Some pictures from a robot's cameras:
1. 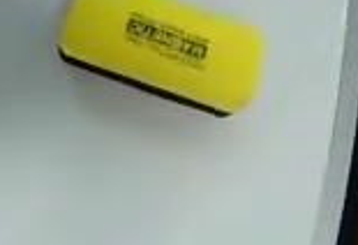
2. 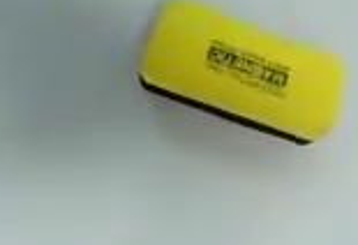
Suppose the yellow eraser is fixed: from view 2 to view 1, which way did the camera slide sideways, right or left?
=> right
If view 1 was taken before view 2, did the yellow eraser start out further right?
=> no
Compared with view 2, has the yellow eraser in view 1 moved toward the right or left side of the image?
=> left
